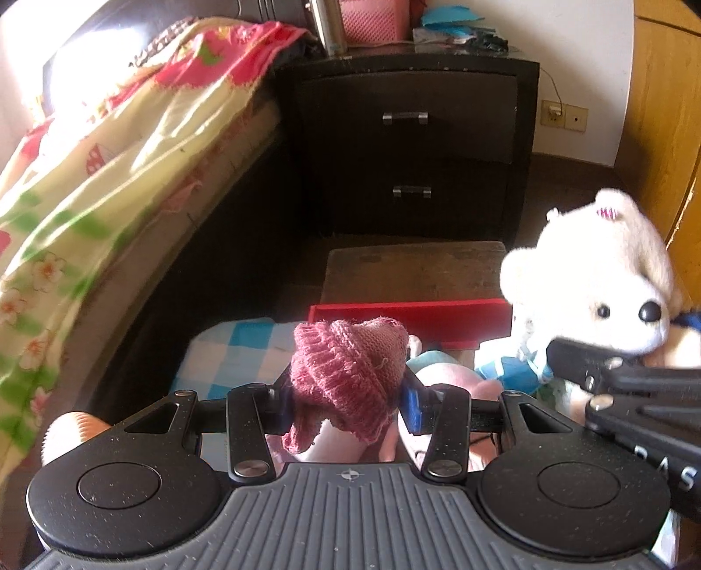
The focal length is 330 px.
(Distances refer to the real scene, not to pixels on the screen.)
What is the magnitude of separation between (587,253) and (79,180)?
671 mm

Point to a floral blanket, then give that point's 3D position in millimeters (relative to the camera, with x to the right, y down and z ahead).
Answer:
(110,144), at (-446, -283, 441)

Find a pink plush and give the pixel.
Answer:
[443,377]

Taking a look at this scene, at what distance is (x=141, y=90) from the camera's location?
0.478 meters

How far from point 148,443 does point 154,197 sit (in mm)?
389

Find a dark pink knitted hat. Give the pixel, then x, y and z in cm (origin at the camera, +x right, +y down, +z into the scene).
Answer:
[348, 370], at (0.0, 2.5, 11.1)

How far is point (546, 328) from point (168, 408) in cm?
14.1

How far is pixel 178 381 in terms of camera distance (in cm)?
35.8

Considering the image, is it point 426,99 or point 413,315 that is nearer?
point 413,315

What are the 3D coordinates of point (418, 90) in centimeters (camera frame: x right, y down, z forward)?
(13.3, -39.4, 52.9)

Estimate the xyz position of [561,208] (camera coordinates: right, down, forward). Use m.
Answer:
(0.667, -0.277, 0.847)

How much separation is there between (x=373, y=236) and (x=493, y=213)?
1.048 feet

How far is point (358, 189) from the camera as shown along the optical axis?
75.8cm

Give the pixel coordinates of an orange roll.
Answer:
[70, 434]

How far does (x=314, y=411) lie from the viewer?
112 millimetres

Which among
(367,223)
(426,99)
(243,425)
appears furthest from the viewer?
(367,223)

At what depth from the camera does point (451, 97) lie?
1.708 ft

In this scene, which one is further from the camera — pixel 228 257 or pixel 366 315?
pixel 228 257

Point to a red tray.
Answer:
(412, 313)

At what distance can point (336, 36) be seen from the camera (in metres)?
0.546

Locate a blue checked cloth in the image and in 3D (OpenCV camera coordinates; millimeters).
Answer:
(232, 350), at (-142, 66, 379)

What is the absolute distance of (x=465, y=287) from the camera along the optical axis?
16.22 inches

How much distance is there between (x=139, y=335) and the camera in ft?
1.186
